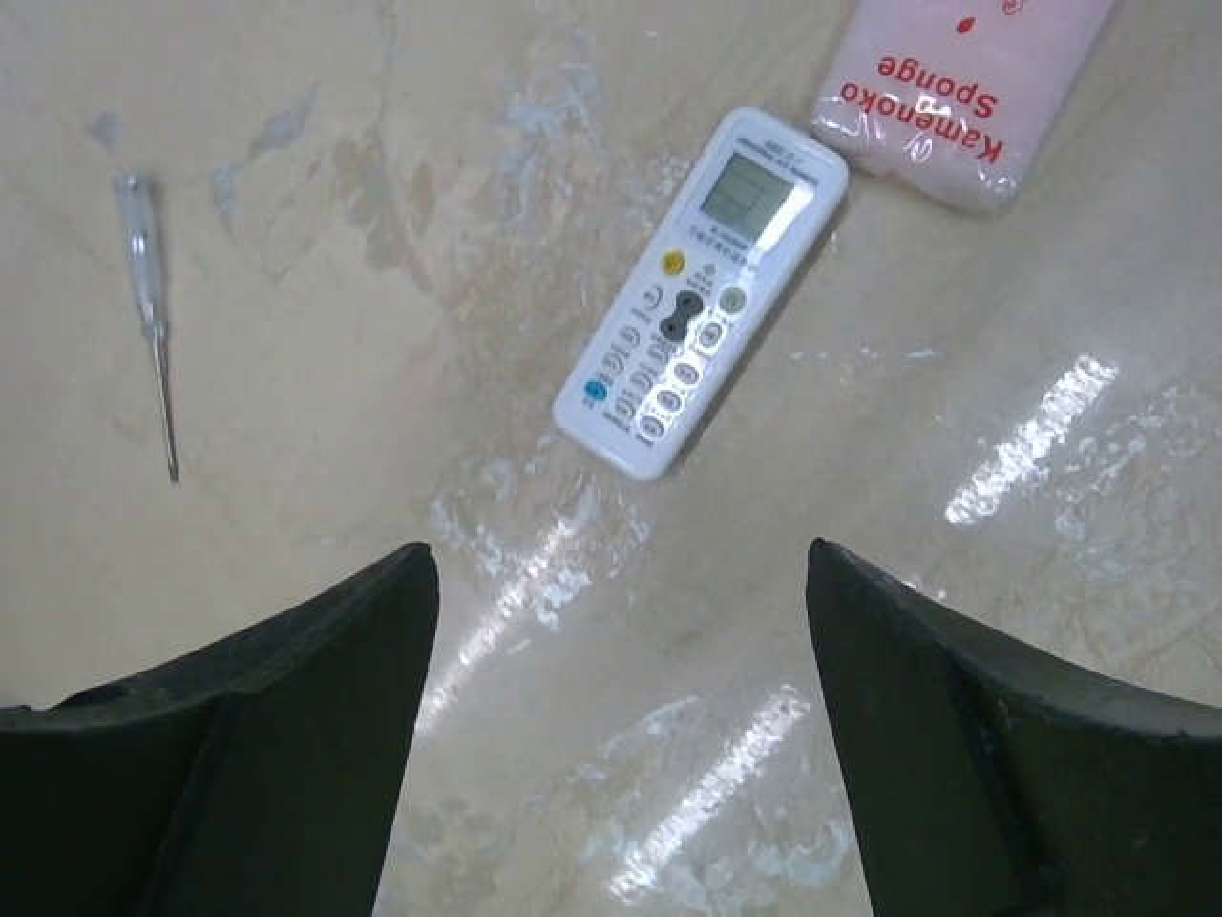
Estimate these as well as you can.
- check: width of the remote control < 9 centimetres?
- Yes.
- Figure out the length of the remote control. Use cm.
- 13.0 centimetres.
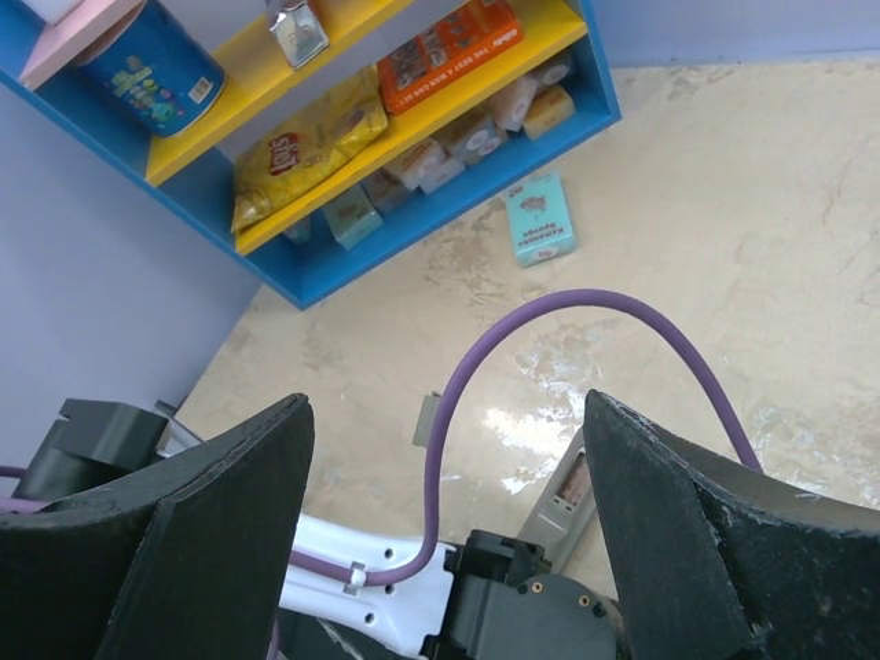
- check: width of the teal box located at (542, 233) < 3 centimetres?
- No.
